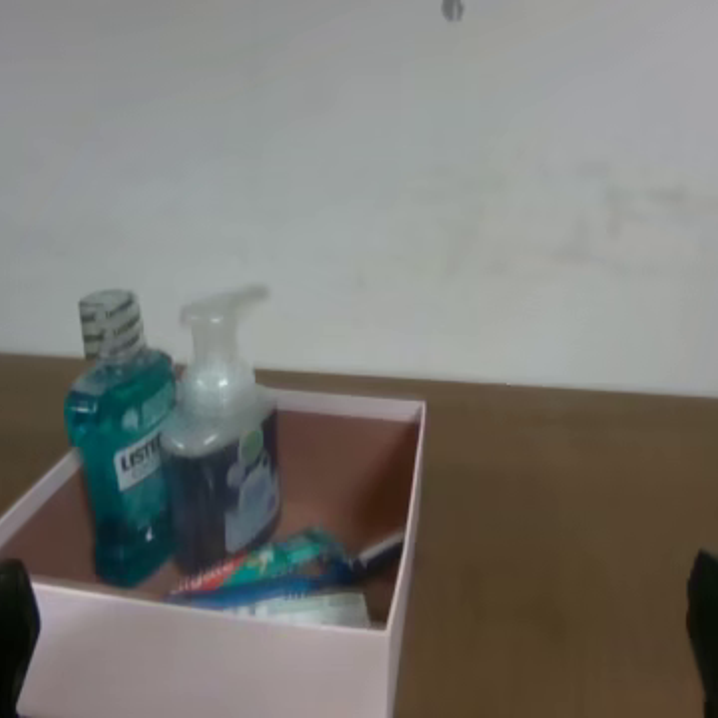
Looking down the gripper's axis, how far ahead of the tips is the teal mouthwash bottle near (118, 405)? 235 mm along the approach axis.
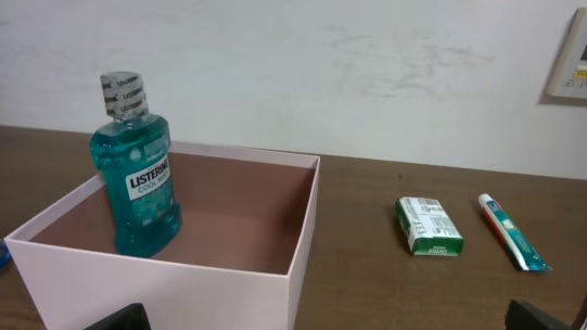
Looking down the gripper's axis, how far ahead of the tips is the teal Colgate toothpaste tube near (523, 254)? 260 mm along the approach axis.
